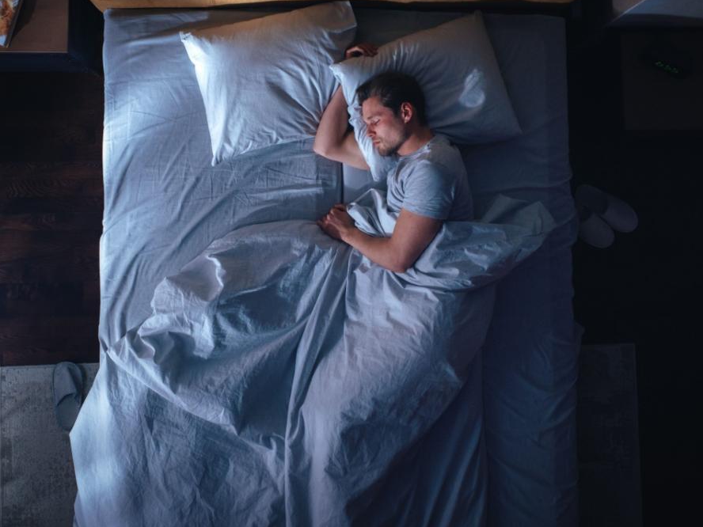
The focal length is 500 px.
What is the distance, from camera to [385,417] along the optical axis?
132 centimetres

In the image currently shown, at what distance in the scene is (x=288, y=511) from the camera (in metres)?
1.29

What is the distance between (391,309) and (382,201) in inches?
15.1

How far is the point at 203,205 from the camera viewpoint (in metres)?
1.65

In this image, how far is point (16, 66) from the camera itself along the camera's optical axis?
6.66ft

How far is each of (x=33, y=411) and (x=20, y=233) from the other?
0.74 m

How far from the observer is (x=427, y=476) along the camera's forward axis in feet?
4.65

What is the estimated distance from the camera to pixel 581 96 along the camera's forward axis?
222 cm

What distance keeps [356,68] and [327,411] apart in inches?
41.6

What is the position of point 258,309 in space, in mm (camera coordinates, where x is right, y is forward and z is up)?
(-271, 1443, -135)

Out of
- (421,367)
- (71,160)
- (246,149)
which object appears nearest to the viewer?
(421,367)

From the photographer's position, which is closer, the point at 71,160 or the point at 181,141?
the point at 181,141

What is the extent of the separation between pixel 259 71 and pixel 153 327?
2.85 ft

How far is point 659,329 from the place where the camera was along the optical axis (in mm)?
2144

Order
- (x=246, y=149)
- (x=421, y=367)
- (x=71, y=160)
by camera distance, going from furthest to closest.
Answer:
(x=71, y=160) → (x=246, y=149) → (x=421, y=367)

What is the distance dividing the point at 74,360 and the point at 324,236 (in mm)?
1238

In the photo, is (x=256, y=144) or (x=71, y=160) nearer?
(x=256, y=144)

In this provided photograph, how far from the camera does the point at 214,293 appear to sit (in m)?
1.41

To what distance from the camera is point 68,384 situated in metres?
1.93

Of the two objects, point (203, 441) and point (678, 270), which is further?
point (678, 270)

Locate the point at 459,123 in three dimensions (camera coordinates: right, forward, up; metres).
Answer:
(0.35, 1.62, 0.46)

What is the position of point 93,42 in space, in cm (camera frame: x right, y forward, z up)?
(-102, 196, 87)

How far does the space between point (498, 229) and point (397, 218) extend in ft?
1.01
